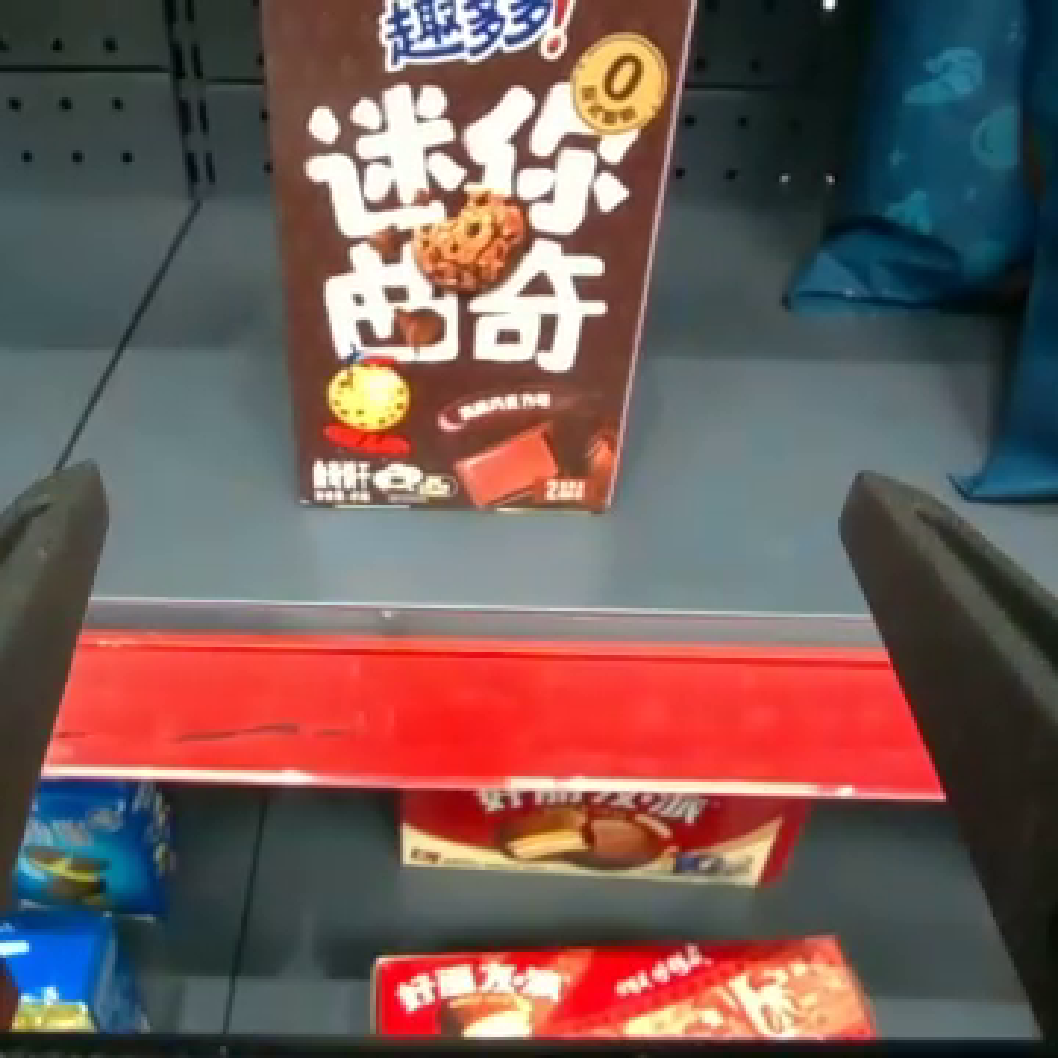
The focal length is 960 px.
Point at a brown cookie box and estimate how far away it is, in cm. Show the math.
Position in the image: (465, 239)
Endpoints: (283, 255), (650, 255)
Apparent size = 650 - 283 = 367 px
Actual size ≈ 9.6 cm
Depth = focal length × actual size / apparent size = 960 × 9.6 / 367 = 25.1 cm
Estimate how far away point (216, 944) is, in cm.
60.2
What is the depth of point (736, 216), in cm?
47.0
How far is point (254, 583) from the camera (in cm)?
26.5
